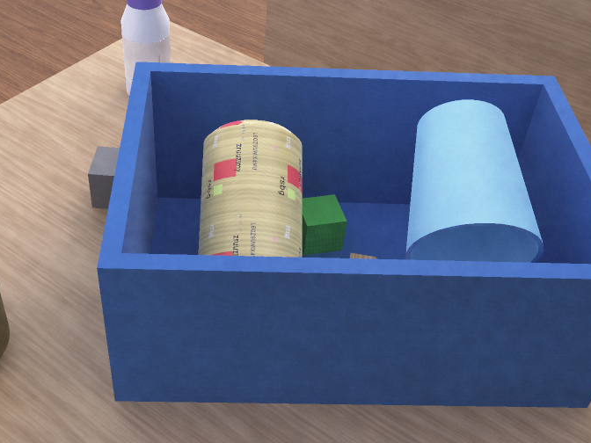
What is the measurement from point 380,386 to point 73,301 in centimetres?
21.9

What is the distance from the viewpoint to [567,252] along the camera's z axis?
1.715 ft

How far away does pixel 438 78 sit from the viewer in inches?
22.25

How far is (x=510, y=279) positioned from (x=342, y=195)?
0.225 m

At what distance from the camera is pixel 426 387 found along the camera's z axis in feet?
1.613

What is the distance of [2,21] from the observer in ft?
7.996

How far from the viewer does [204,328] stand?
0.444 meters

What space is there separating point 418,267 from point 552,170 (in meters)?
0.176

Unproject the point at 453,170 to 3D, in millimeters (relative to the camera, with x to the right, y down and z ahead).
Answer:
(94, -31, 475)

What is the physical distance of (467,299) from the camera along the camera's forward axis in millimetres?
437

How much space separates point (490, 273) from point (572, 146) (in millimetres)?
142

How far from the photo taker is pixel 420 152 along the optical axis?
0.505 m

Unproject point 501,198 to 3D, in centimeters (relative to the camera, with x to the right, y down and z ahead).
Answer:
(11.9, -1.3, 46.1)

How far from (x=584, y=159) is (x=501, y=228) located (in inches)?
2.61

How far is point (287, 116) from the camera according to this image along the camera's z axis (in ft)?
1.895

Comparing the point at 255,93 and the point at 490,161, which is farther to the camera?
the point at 255,93

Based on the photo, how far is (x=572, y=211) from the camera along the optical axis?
1.695ft

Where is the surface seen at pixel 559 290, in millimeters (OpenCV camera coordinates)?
(143, 37, 435)

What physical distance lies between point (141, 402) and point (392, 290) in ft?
0.581
